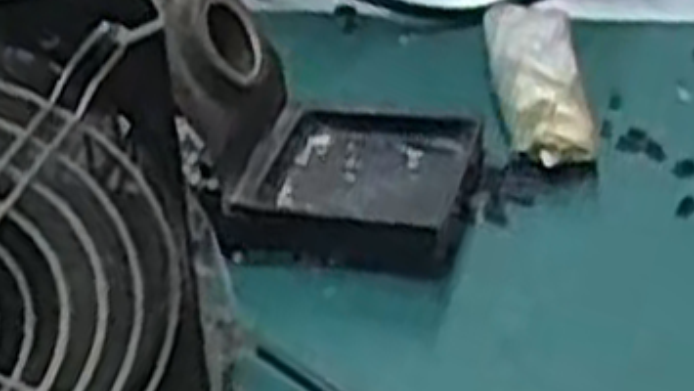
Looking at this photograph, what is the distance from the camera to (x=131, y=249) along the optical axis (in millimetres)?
364

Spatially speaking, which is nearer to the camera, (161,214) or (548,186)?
(161,214)

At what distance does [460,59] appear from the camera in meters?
0.573

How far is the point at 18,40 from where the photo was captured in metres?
0.331

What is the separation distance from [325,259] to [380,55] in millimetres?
139

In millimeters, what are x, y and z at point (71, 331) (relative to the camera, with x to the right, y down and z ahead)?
(-66, 32, 369)

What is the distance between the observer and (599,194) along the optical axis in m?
0.502

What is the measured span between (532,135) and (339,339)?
0.370 ft

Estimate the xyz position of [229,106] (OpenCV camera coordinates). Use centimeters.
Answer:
(-3.6, -2.8, 48.0)

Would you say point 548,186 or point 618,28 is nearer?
point 548,186

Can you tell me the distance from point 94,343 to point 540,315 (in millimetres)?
150

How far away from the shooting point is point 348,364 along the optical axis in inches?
17.28

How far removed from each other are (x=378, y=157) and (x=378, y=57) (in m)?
0.094

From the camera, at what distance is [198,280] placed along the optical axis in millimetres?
388

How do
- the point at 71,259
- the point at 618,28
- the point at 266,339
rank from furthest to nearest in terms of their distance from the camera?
the point at 618,28, the point at 266,339, the point at 71,259

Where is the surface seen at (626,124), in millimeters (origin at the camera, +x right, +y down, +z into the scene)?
(97, -25, 539)

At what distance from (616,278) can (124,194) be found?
0.182 metres

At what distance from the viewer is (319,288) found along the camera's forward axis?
18.81 inches

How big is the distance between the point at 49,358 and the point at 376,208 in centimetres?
14.8

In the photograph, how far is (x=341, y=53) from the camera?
1.996 feet

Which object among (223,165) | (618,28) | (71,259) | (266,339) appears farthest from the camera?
(618,28)

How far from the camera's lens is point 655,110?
21.56 inches
